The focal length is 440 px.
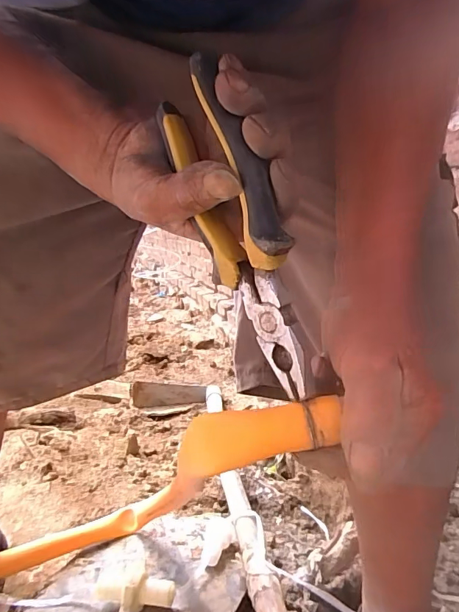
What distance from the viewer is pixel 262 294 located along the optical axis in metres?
0.254

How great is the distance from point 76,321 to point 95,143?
20.4 centimetres

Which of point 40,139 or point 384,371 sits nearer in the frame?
point 384,371

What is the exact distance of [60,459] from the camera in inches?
35.26

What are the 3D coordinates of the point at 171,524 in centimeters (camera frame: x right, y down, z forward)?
(-8.6, 32.0, 64.0)

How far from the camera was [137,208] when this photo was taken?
27.1 cm

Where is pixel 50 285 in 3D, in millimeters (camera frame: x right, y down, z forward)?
(-171, -19, 417)

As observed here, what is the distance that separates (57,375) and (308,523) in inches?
18.29

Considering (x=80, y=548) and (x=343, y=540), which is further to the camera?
(x=80, y=548)

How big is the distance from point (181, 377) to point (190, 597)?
107.4 cm

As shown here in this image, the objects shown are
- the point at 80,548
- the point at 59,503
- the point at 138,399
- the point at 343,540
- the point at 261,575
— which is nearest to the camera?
the point at 261,575

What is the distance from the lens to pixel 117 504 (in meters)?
0.714

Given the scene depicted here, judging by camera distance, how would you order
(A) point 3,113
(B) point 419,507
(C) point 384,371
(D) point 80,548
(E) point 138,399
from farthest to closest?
(E) point 138,399 > (D) point 80,548 > (B) point 419,507 > (A) point 3,113 > (C) point 384,371

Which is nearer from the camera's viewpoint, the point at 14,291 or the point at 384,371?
the point at 384,371

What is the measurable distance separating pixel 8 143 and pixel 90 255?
0.120 meters

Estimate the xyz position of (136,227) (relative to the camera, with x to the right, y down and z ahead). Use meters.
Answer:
(-0.100, -0.084, 0.470)

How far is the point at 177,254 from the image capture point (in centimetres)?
268.5

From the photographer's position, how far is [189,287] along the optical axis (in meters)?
2.419

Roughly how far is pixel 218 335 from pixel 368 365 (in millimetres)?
1657

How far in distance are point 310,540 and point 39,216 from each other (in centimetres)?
58.7

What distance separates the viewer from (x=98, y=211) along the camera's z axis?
43.4cm

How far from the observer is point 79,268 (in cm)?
43.1

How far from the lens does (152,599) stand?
18.88 inches
